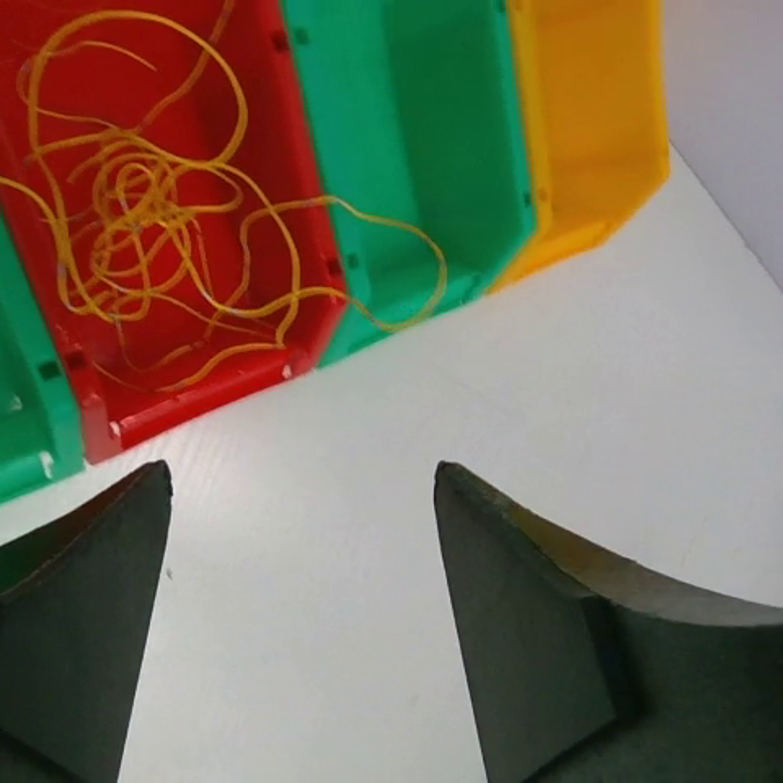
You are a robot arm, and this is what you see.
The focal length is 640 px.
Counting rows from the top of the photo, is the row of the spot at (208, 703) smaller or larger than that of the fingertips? Larger.
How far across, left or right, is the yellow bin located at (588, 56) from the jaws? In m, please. 0.165 metres right.
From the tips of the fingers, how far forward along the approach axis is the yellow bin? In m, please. Approx. 0.310 metres.
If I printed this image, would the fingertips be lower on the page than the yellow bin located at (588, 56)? Yes.
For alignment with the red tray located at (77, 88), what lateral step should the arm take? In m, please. 0.098 metres left.
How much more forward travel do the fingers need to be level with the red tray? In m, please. Approx. 0.197 metres.
